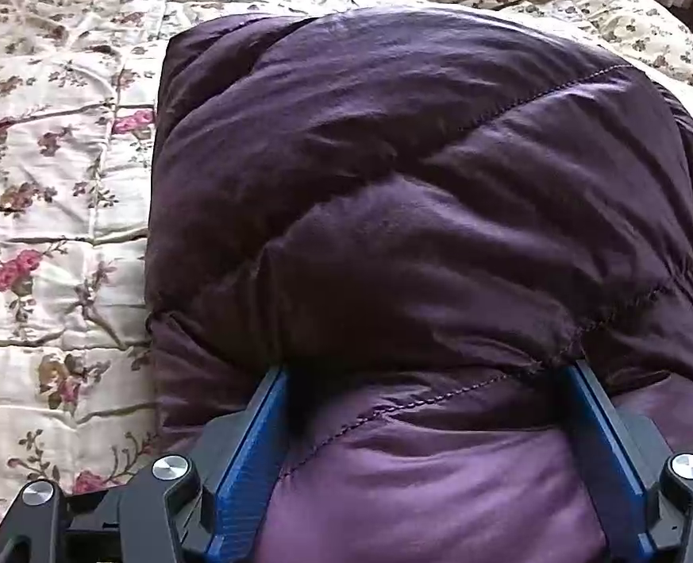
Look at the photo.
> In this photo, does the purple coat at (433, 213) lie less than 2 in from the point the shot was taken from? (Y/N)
N
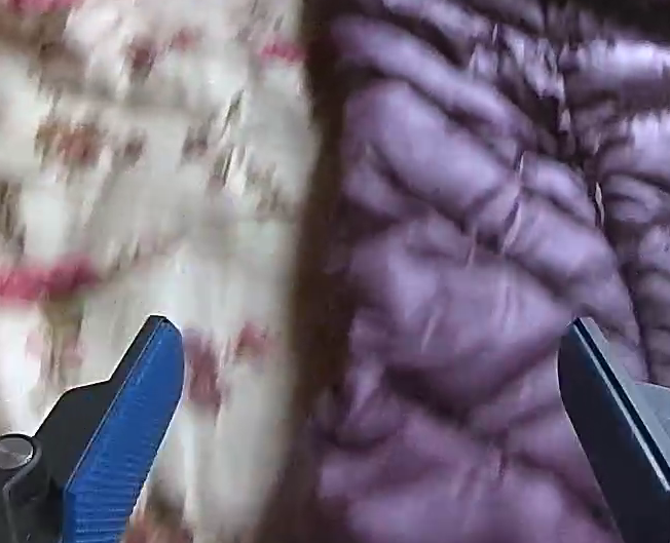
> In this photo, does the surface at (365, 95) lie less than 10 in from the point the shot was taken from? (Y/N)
Y
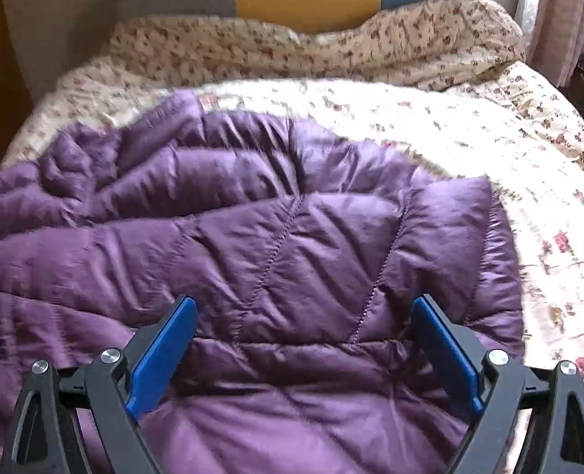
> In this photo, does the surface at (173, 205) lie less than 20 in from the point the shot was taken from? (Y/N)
Y
